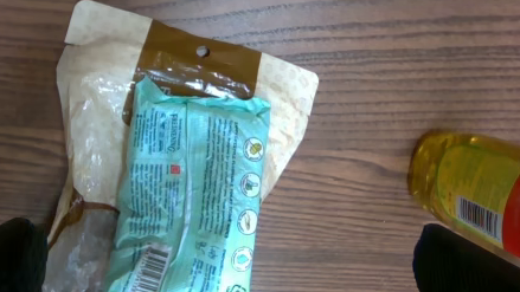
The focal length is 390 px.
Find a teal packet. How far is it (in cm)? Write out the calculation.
Location: (180, 266)
Endpoints: (119, 197), (257, 213)
Apparent size = √((257 − 119)² + (213 − 197)²) = 139 px
Physical size ≈ 7.3 cm
Depth = focal length × physical size / apparent size = 390 × 7.3 / 139 = 20.5 cm
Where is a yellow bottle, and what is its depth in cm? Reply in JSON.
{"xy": [486, 183], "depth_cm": 22.2}
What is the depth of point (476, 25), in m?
0.265
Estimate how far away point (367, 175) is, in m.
0.267
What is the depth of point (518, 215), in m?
0.206
